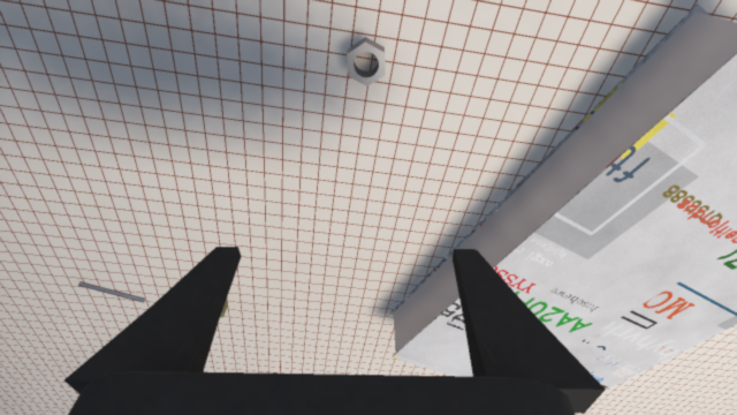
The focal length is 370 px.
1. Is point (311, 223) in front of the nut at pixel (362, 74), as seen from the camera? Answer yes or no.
No.
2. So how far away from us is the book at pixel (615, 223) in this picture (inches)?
6.9 inches.
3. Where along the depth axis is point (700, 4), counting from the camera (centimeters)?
15.1 centimeters.
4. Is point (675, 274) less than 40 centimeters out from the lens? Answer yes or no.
Yes.
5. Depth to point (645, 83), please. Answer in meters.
0.160 meters.
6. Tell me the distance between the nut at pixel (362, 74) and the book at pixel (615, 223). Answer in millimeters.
137 millimeters.
